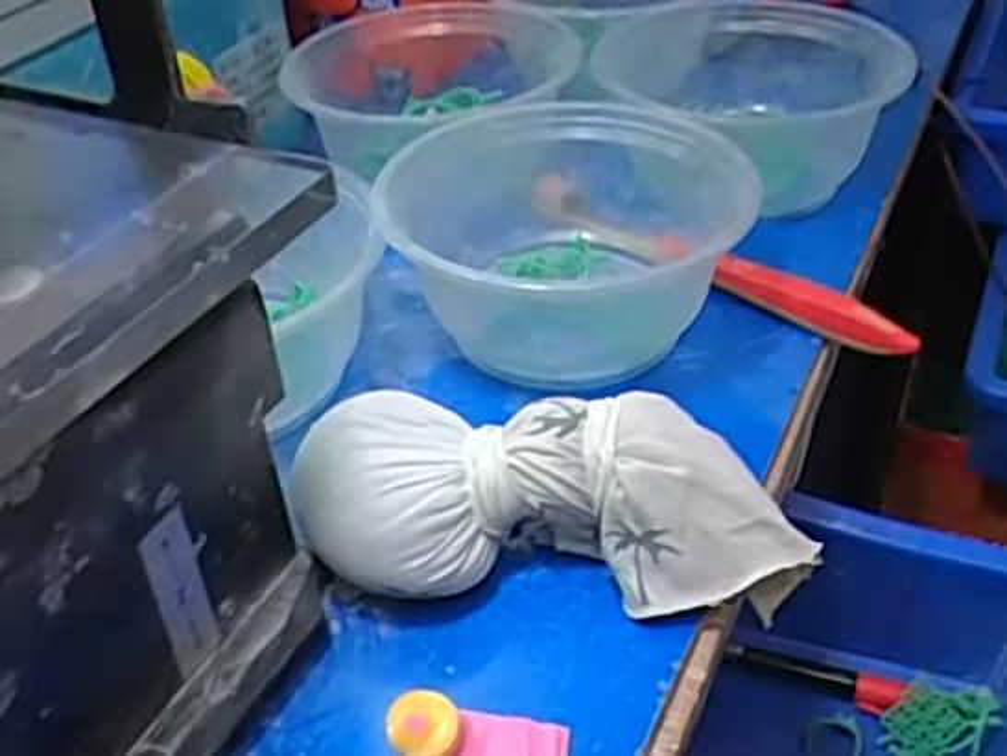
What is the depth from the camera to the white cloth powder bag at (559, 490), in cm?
31.7
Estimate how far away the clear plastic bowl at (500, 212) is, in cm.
41.2
